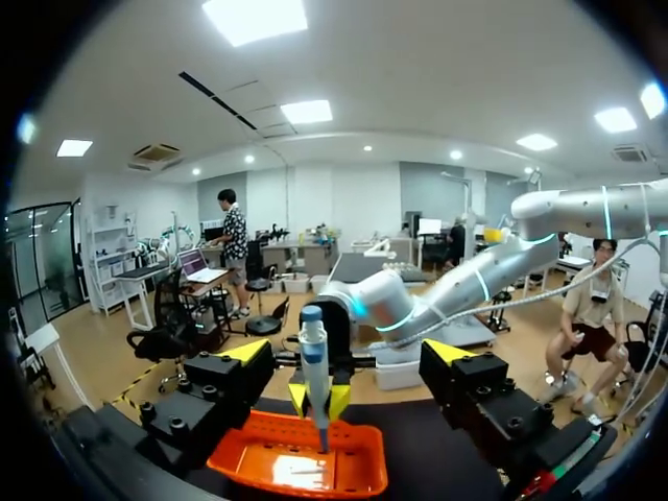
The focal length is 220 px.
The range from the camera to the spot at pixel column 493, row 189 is 15.2 feet.
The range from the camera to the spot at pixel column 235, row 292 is 10.6 feet.
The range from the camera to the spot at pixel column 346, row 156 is 14.0 feet.
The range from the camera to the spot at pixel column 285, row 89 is 5.7 feet.
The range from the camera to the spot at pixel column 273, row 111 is 7.3 feet.
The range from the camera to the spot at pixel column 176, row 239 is 7.0 feet.
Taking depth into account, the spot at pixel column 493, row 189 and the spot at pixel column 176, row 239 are 21.8 feet apart.
